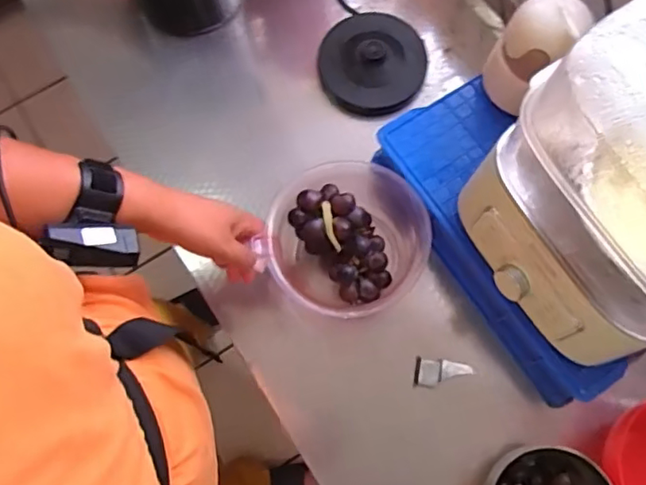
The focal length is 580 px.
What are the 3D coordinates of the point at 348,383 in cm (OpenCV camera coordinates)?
(3.3, 18.4, 75.6)

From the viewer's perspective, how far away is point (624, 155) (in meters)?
0.349

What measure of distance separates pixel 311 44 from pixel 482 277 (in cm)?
38.7

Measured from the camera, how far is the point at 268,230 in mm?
615

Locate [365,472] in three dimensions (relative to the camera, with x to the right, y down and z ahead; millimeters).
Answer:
(55, 298, 750)

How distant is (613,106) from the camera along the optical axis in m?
0.354

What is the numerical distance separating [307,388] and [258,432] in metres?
0.538

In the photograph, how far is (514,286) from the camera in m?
0.527

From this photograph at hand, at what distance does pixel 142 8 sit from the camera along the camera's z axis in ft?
3.064

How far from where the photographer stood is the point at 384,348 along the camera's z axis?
28.80 inches

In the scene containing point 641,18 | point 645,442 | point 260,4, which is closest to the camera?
point 641,18

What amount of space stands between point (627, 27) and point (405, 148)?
0.958 feet

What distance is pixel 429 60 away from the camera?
2.515ft

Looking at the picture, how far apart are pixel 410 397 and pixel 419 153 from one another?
12.14 inches

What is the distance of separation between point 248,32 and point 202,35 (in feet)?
0.220

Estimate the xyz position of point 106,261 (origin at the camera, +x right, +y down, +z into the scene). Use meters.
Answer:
(-0.170, 0.015, 0.465)

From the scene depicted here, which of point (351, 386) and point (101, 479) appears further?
point (351, 386)

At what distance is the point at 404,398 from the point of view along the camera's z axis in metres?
0.733

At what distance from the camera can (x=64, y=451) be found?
278mm

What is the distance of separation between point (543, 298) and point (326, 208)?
0.230 metres

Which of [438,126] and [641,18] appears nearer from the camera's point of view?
[641,18]

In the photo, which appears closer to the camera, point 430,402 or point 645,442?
point 645,442

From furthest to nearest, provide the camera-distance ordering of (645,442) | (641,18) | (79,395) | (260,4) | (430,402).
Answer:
1. (260,4)
2. (430,402)
3. (645,442)
4. (641,18)
5. (79,395)
